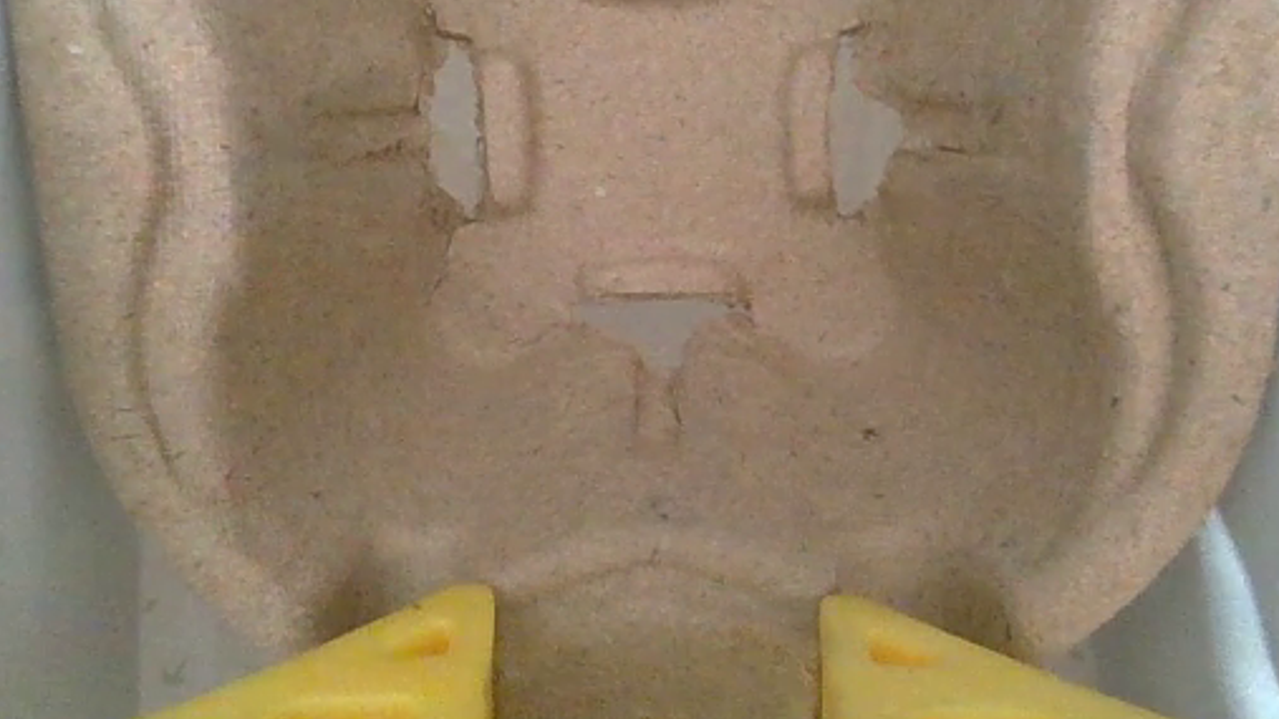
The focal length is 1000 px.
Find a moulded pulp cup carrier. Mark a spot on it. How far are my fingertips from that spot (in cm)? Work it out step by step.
Where the fingertips would meet: at (665, 647), depth ≈ 9.4 cm
Moulded pulp cup carrier: at (657, 192), depth ≈ 11.9 cm
Forward = object depth − fingertip depth = 11.9 − 9.4 = 2.5 cm
Right of the fingertips ≈ -0.1 cm
Down from the fingertips ≈ -4.6 cm
Distance = √(forward² + right² + down²) = √(2.5² + (-0.1)² + (-4.6)²) = 5.2 cm
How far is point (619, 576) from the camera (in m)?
0.09
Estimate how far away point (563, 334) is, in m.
0.12
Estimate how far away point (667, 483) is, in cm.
10.0
